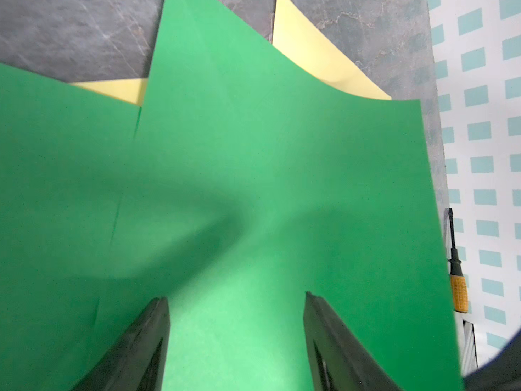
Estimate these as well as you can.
<question>How far is the yellow sheet at (300,41) from me, looking through this camera? Tell me briefly.</question>
<answer>It's about 16.2 cm away.</answer>
<question>How far is the green paper at (281,168) from me, looking through this camera? Tell me briefly.</question>
<answer>It's about 14.1 cm away.</answer>
<question>For the fingers to point straight at the green paper at (281,168), how much horizontal and vertical travel is needed? Tell me briefly.</question>
<answer>3.0 cm to the right and 3.0 cm up.</answer>
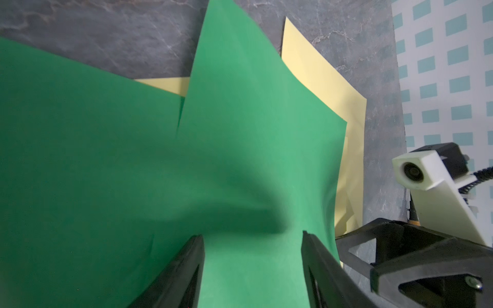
<question>How far is the yellow sheet at (310,67) from me, looking through this camera? Tell me briefly.</question>
<answer>It's about 17.3 cm away.</answer>
<question>How far is the green paper at (255,123) from me, looking through this camera? Tell me briefly.</question>
<answer>It's about 12.0 cm away.</answer>
<question>For the fingers to point straight at the yellow sheet at (310,67), how much horizontal and vertical travel is needed? Tell me briefly.</question>
<answer>6.2 cm to the right and 7.9 cm up.</answer>
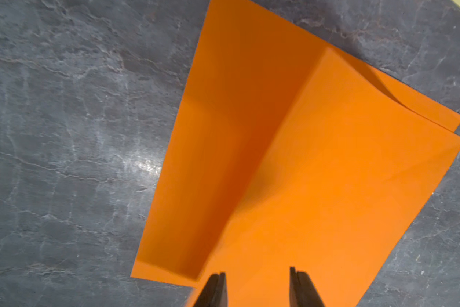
<question>How far is the orange paper at (311,154) from me, looking through this camera? Tell me briefly.</question>
<answer>It's about 16.9 cm away.</answer>
<question>For the fingers to point straight at the orange paper at (311,154), how much horizontal and vertical travel is needed? Tell me briefly.</question>
<answer>3.9 cm to the right and 1.0 cm up.</answer>
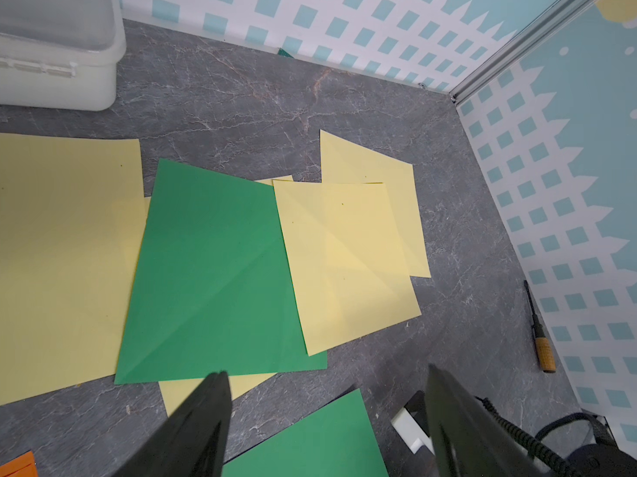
<question>How far is the yellow sheet at (23,232) from me, looking through this camera? Tell me briefly.</question>
<answer>It's about 21.9 cm away.</answer>
